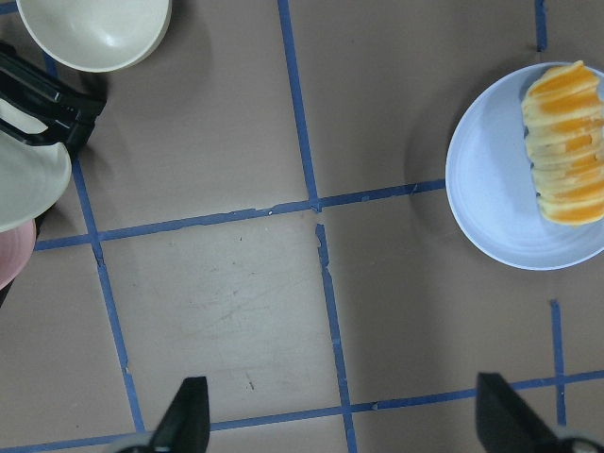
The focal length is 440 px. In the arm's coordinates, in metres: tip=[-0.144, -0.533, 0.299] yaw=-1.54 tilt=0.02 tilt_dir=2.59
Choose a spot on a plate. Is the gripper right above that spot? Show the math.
Plate: pixel (492, 192)
Where the gripper would land: (322, 243)
Error right in the image ≈ 0.176 m
Error up in the image ≈ 0.050 m
Image right, in the arm's axes = (cos(yaw), sin(yaw)) = (cos(-1.54), sin(-1.54)) = (0.031, -1.000)
Image up, in the arm's axes = (-sin(yaw), cos(yaw)) = (1.000, 0.031)
Move = error right × image right + error up × image up = 0.176 × (0.031, -1.000) + 0.050 × (1.000, 0.031) = (0.055, -0.174) m
Target = tip + move = (-0.144, -0.533) + (0.055, -0.174) = (-0.089, -0.707) m
Length of the move = √(0.055² + (-0.174)²) = 0.182 m
Lined up (within 0.02 m)? 0.182 ≥ 0.02, so no
